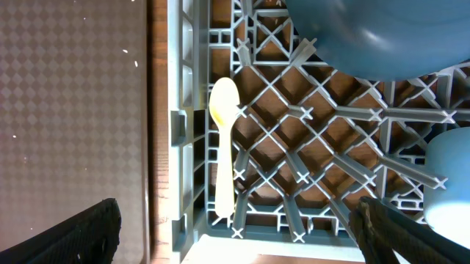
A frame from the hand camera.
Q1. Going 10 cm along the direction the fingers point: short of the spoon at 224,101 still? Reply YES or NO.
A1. YES

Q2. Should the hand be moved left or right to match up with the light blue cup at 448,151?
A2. right

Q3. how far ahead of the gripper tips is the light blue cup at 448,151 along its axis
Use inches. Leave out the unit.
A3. 4.3

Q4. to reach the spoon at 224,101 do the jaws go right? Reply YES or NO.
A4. NO

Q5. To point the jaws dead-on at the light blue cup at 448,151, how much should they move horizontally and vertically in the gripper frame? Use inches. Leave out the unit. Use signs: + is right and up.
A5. [7.4, -1.2]

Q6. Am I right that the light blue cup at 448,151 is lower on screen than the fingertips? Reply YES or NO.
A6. NO

